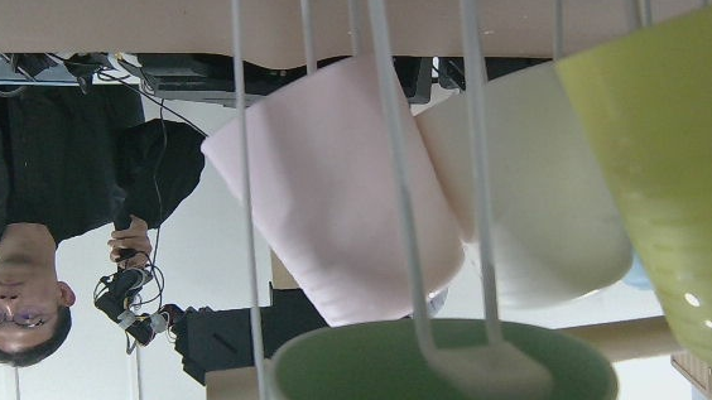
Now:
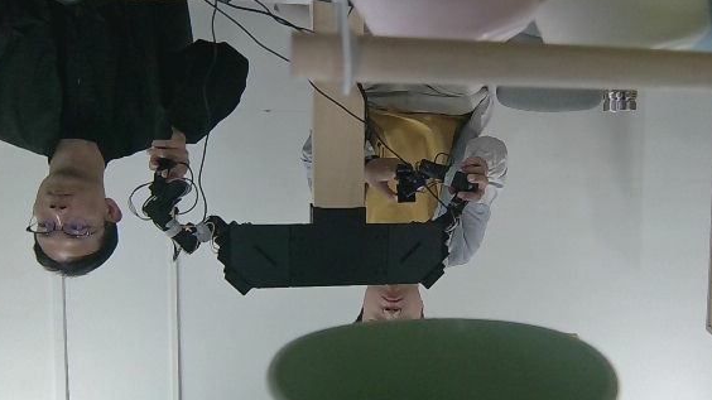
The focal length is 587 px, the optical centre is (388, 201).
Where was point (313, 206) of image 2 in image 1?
[272, 288]
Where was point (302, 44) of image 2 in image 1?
[217, 395]
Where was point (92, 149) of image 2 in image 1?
[43, 232]
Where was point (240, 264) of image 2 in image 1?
[199, 354]
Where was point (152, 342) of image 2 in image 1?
out of view
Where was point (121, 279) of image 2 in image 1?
[79, 352]
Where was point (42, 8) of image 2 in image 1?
out of view
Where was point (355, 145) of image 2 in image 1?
hidden
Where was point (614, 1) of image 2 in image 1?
[536, 253]
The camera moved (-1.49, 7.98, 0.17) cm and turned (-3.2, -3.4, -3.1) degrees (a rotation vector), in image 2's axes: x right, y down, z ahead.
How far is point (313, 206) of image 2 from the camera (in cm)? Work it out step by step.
In image 1: (272, 288)
Lens distortion: small
With the camera's turn undone = (272, 288) rotated by (3.2, 3.4, 3.1) degrees = (305, 249)
Parallax in y = 249 - 206 = 43 px
Pixels from centre = 249 - 201 = 48 px
Depth = (focal length * move down - pixels from centre * move ahead) / parallax = (587 * 7.98 - 48 * 0.17) / 43 = (4684.26 - 8.16) / 43 = 4676.1 / 43 = 108.7 cm
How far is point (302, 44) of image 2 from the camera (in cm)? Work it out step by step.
In image 1: (217, 395)
Lens distortion: small
With the camera's turn undone = (217, 395) rotated by (3.2, 3.4, 3.1) degrees = (248, 348)
Parallax in y = 348 - 44 = 304 px
Pixels from centre = 348 - 201 = 147 px
Depth = (focal length * move down - pixels from centre * move ahead) / parallax = (587 * 7.98 - 147 * 0.17) / 304 = (4684.26 - 24.99) / 304 = 4659.27 / 304 = 15.3 cm
